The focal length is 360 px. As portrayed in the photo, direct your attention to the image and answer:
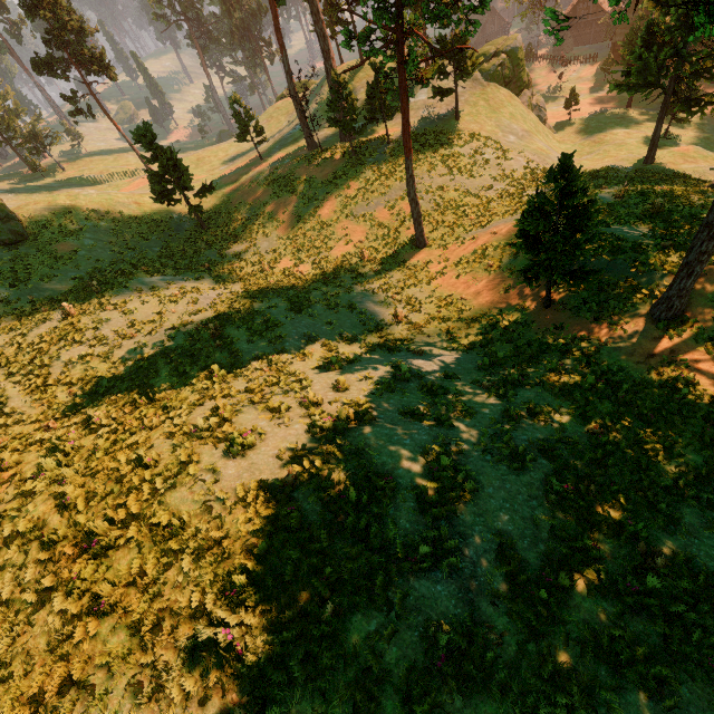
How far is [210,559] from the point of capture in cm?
604

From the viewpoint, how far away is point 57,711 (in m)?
4.89

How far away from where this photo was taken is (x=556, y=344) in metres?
13.7

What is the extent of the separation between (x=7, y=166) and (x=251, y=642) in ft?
362

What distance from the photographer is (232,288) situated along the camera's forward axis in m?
23.5

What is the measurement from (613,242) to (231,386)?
662 inches

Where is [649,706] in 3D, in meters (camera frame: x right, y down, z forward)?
(4.39, 5.25, 5.36)

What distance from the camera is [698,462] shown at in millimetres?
9047

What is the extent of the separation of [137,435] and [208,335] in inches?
315

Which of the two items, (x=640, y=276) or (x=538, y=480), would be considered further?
(x=640, y=276)

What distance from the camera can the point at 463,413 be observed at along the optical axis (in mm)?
10133

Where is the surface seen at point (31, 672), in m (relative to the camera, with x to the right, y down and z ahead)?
(-4.73, 4.59, 5.20)

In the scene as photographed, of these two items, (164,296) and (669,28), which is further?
(669,28)

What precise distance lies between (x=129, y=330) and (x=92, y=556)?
13930 millimetres

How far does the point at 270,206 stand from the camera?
31.8 metres

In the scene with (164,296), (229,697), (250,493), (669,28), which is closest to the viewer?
(229,697)

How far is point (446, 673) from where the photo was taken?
545cm

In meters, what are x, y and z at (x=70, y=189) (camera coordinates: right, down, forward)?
(-37.52, -22.02, 46.81)

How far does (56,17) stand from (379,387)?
208 ft

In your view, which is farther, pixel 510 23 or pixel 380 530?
pixel 510 23

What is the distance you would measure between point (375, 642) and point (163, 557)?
3.82m

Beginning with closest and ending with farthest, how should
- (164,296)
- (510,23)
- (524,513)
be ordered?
1. (524,513)
2. (164,296)
3. (510,23)

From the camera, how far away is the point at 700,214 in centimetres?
1692
